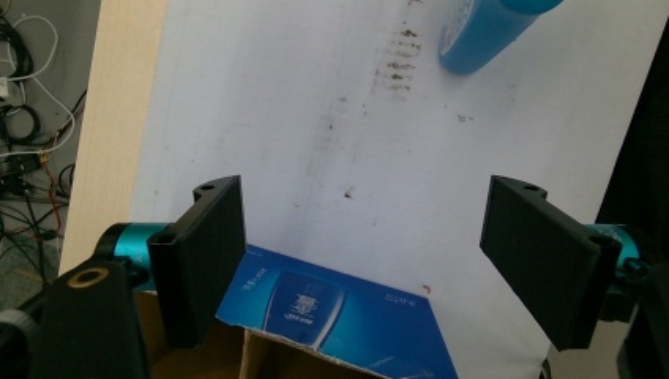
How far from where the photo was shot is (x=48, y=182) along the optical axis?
3.802 ft

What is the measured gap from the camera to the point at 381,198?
373mm

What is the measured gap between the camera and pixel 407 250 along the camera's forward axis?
1.235ft

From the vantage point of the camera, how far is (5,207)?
118.5 centimetres

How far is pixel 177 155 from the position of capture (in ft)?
1.28

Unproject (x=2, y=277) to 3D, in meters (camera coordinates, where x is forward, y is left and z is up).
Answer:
(1.222, 1.192, -0.314)

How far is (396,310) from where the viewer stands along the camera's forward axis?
326mm

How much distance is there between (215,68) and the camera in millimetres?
375

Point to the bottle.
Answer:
[485, 30]

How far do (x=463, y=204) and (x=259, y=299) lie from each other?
22.9 cm

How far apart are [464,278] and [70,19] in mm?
1373

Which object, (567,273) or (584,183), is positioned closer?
(567,273)

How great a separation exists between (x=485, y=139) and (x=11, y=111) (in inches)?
57.85

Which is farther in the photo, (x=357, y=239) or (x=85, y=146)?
(x=85, y=146)

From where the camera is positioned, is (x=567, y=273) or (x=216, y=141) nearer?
(x=567, y=273)

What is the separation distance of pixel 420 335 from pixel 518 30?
9.57 inches

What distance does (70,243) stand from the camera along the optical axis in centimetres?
43.6

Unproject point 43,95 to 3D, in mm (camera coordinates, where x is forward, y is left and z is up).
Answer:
(1117, 958, 309)
